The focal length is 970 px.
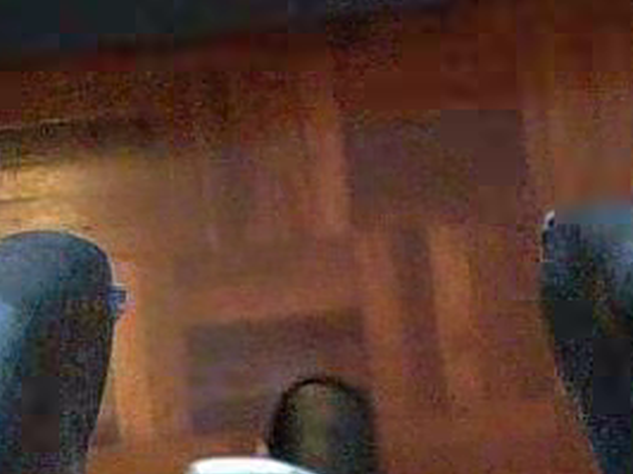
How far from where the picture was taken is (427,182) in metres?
0.668

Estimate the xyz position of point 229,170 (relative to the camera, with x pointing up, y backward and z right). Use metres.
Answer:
(0.045, -0.672, -0.061)

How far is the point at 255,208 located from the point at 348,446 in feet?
0.582

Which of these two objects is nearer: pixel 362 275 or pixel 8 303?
pixel 8 303

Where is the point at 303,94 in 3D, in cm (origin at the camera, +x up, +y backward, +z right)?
(9.8, -67.2, -1.0)

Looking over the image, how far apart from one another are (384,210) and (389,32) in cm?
12.3

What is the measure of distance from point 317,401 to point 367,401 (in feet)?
0.137

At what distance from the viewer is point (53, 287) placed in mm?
80

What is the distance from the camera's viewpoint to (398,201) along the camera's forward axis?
66.8cm

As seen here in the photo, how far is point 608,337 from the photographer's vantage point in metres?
0.083

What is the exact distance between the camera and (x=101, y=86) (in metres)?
0.675

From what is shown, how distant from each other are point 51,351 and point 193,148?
60.6 cm

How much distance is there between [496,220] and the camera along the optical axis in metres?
0.665

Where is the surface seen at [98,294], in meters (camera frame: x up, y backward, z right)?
(-0.006, -0.096, -0.022)

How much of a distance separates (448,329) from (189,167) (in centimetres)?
21.4

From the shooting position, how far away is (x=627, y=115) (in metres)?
0.667

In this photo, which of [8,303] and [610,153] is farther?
[610,153]

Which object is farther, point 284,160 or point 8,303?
point 284,160

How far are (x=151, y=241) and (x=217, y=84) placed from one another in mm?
119

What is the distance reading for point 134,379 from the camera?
0.667 m

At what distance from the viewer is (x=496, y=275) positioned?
2.172ft
